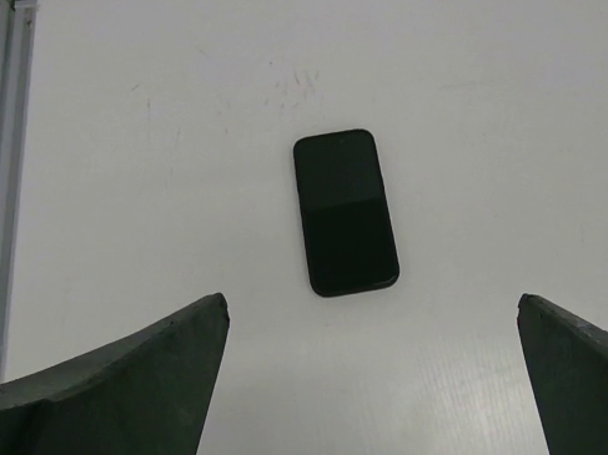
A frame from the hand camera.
In this picture, the phone near 351,248 is left of the gripper or right? Reply in plain English.
Pretty sure it's left.
how far in front of the tool tip is the phone near 351,248, along the approach
Reply in plain English.
18.2cm more.
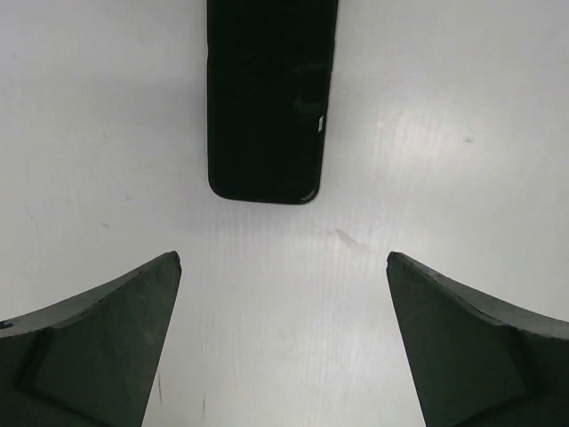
how far in front of the tool tip is the phone near 269,48, along the approach
Reply in plain English.
12.3cm more.
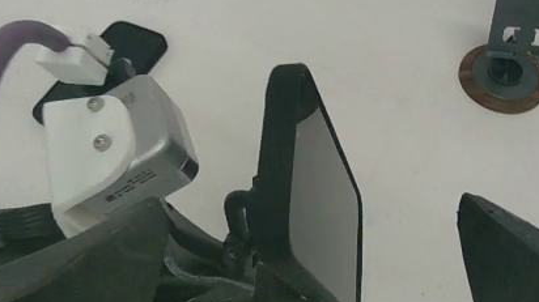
how far in front of the tool tip is the small stand near 503,75, along the approach
Reply in plain English.
31.9cm more.
